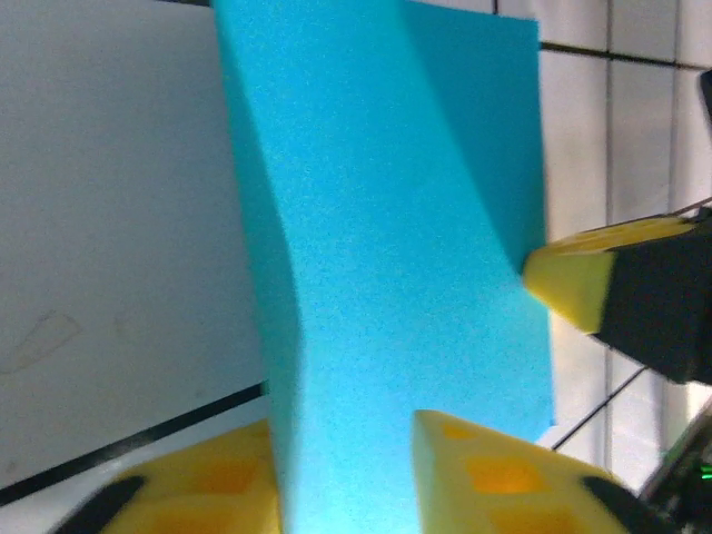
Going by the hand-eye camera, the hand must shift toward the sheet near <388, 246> up.
